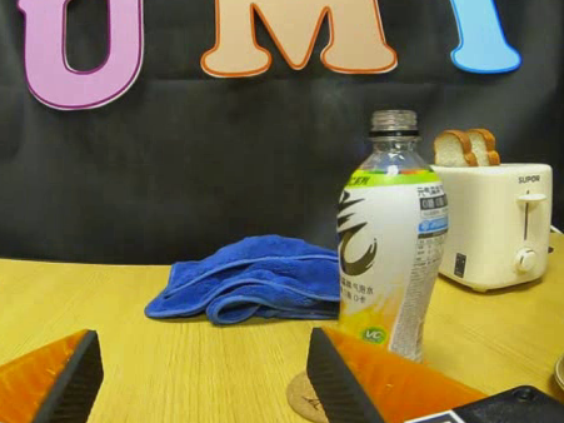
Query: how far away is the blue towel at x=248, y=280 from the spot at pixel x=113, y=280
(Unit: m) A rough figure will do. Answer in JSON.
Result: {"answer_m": 0.24}
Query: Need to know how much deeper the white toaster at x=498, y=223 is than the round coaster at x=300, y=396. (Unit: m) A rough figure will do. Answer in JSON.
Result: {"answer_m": 0.17}
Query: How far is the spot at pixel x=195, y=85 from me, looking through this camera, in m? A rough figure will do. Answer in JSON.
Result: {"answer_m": 0.65}
